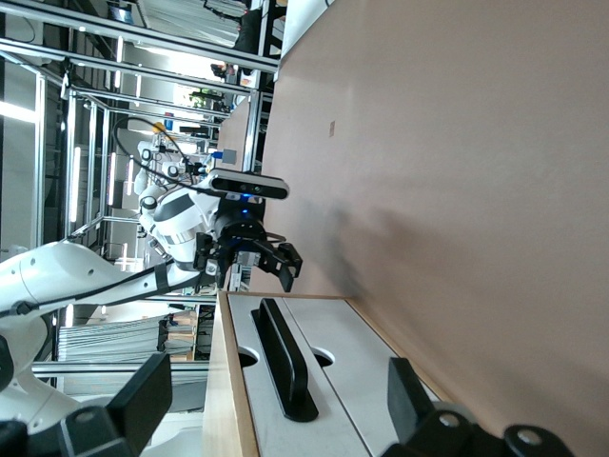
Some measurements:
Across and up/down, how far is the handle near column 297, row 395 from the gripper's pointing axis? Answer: 4 mm to the right, 86 mm down
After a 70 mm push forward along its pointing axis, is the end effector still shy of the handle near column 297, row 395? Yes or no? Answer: yes
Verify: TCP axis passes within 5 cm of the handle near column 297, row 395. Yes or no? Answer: no
